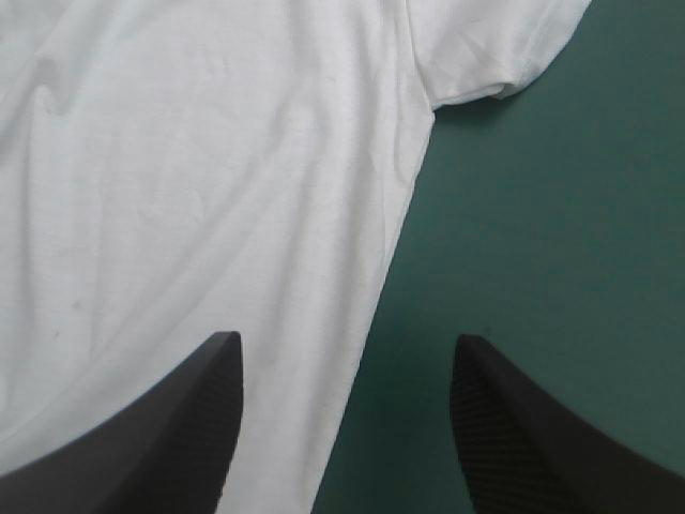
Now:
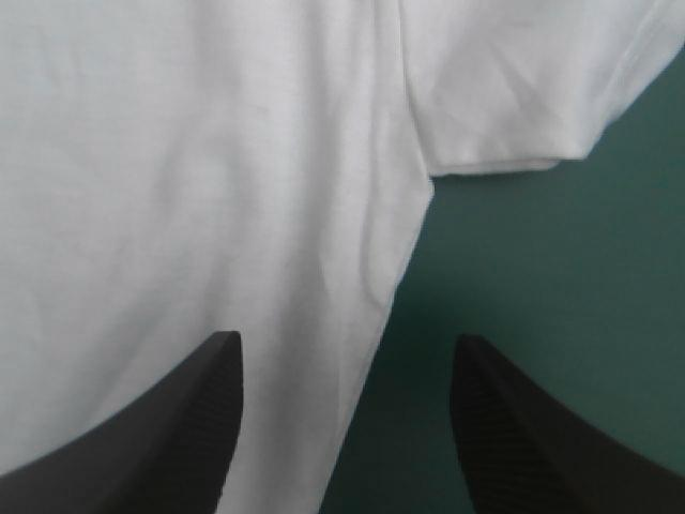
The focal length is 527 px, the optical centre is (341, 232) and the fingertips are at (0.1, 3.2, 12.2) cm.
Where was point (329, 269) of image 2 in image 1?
[376, 159]
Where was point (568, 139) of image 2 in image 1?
[505, 72]
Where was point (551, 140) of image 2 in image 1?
[495, 74]
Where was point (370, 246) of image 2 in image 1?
[399, 148]
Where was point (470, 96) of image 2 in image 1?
[451, 59]
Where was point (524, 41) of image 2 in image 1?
[478, 27]
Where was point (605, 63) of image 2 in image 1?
[522, 35]
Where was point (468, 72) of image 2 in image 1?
[449, 47]
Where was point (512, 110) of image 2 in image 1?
[474, 64]
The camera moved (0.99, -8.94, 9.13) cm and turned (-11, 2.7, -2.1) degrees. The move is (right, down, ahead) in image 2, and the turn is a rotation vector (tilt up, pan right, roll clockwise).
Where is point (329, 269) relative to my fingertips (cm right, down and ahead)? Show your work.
In image 1: (376, 159)
Lens distortion: small
With the camera's turn undone = (376, 159) rotated by (11, -2.7, 2.1) degrees = (357, 53)
Parallax in y = 53 - 269 = -216 px
Pixels from centre = 53 - 232 = -179 px
Depth = (focal length * move down - pixels from centre * move ahead) / parallax = (527 * (-8.94) - (-179) * 9.13) / (-216) = (-4711.38 - (-1634.27)) / (-216) = -3077.11 / (-216) = 14.2 cm
Right of the camera = (x - centre x) * depth / focal length = (329 - 341) * 14.2 / 527 = -0.3 cm
Down from the camera = (y - centre y) * depth / focal length = (269 - 232) * 14.2 / 527 = 1.0 cm
Offset = (right, down, depth) - fingertips = (-0.3, 1.0, 14.2) - (0.1, 3.2, 12.2) = (-0.4, -2.2, 2.0) cm
Would closing now pinch that exact spot? no
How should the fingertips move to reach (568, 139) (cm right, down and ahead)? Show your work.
In image 1: (505, 72)
Lens distortion: small
With the camera's turn undone = (505, 72) rotated by (11, -2.7, 2.1) degrees = (498, -37)
Parallax in y = -37 - 139 = -176 px
Pixels from centre = -37 - 232 = -269 px
Depth = (focal length * move down - pixels from centre * move ahead) / parallax = (527 * (-8.94) - (-269) * 9.13) / (-176) = (-4711.38 - (-2455.97)) / (-176) = -2255.41 / (-176) = 12.8 cm
Right of the camera = (x - centre x) * depth / focal length = (568 - 341) * 12.8 / 527 = 5.5 cm
Down from the camera = (y - centre y) * depth / focal length = (139 - 232) * 12.8 / 527 = -2.3 cm
Offset = (right, down, depth) - fingertips = (5.5, -2.3, 12.8) - (0.1, 3.2, 12.2) = (5.4, -5.5, 0.6) cm
Would closing now pinch that exact spot? no
